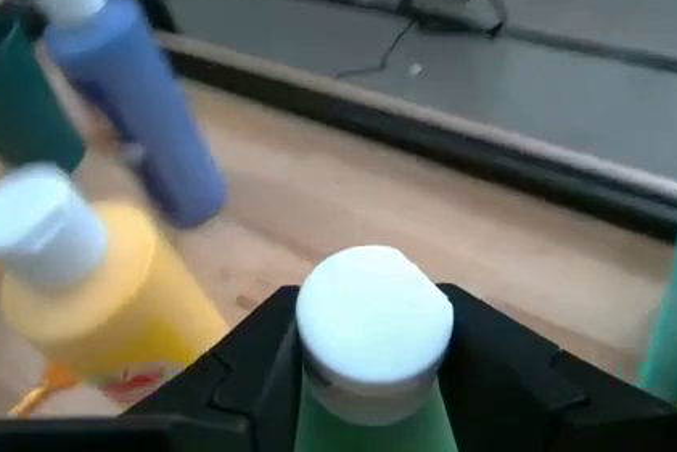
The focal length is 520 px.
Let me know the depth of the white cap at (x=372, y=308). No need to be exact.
The white cap at (x=372, y=308) sits about 9 cm away.

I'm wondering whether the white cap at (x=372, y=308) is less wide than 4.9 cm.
yes

